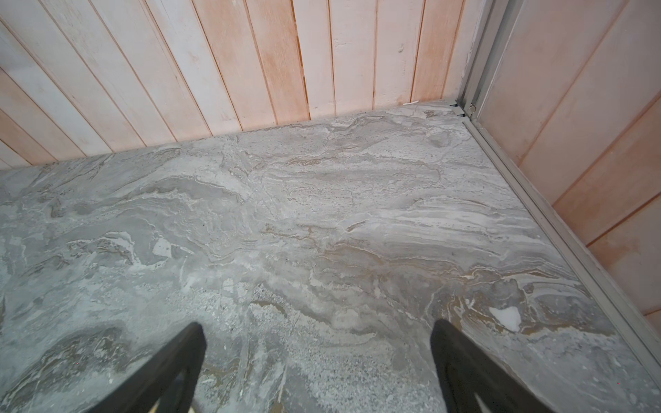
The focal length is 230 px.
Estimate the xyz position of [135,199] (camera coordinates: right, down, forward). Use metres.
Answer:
(-0.273, -0.005, 0.350)

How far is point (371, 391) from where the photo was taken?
6.78 inches

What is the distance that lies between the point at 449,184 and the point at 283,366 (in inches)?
9.94

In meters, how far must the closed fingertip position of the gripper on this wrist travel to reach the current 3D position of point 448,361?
0.051

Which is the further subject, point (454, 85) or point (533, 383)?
point (454, 85)

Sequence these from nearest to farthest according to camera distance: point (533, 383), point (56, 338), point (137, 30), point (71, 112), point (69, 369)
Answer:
point (533, 383)
point (69, 369)
point (56, 338)
point (137, 30)
point (71, 112)

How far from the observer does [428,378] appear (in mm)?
172

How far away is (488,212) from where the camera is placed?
246mm

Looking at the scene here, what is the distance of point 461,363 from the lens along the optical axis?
3.03 inches

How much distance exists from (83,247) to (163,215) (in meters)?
0.105

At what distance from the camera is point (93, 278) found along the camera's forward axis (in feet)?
0.898

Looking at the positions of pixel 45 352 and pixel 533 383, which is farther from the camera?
pixel 45 352

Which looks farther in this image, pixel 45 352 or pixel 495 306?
pixel 45 352

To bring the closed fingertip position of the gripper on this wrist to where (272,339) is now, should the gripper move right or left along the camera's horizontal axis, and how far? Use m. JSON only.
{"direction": "left", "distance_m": 0.037}

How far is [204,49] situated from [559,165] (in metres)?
0.511

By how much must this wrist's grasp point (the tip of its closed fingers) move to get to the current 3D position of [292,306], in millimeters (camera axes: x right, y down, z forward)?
(-21, 42, 124)

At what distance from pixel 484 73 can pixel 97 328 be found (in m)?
0.587

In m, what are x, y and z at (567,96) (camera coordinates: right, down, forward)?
(0.281, -0.110, 0.256)

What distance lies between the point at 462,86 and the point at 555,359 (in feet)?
1.218

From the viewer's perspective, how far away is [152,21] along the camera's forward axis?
1.106ft

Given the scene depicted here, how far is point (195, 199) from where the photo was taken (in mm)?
330

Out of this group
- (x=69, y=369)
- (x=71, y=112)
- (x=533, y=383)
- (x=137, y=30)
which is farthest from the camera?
(x=71, y=112)

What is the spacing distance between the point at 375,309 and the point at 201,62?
42.0cm

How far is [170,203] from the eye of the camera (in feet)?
1.087

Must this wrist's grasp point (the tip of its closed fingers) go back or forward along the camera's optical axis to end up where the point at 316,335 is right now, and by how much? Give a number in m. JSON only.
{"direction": "forward", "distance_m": 0.107}

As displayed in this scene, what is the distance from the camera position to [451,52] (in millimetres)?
364

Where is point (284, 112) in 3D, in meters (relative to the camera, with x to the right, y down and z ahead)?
(-0.059, -0.159, 0.435)
